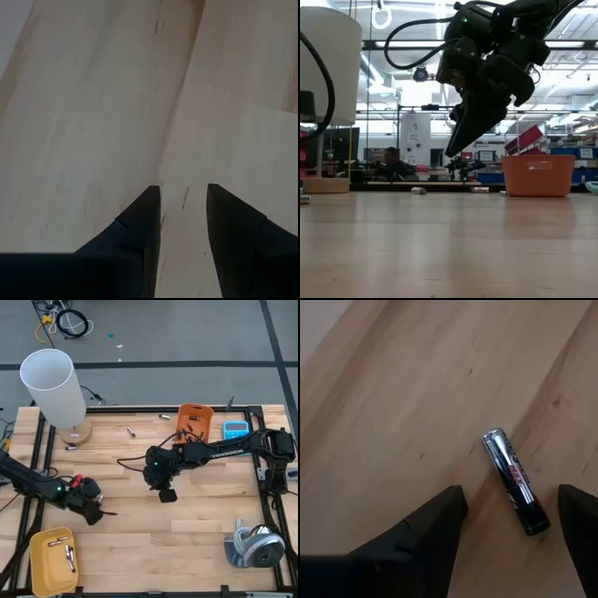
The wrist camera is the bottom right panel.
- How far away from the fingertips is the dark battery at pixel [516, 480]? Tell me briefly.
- The distance separating the dark battery at pixel [516, 480] from the fingertips is 0.4 in.
